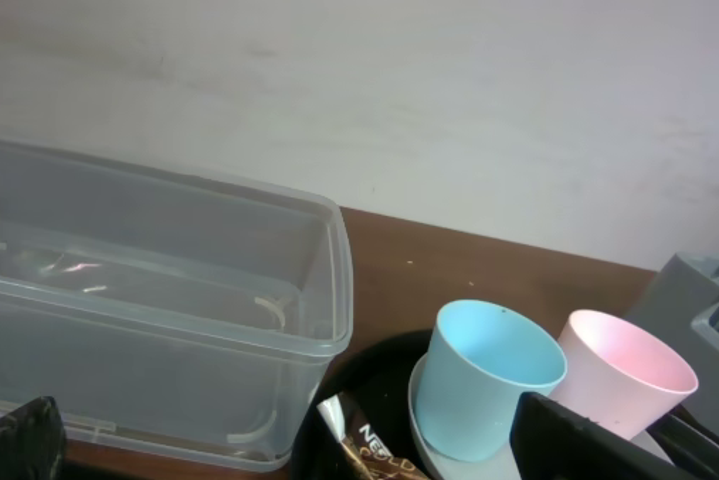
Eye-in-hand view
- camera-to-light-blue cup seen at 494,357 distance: 31.1 cm
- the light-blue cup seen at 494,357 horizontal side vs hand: right
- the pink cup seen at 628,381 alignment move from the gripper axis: right by 20.3 cm and down by 11.5 cm
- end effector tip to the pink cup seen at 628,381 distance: 27.3 cm
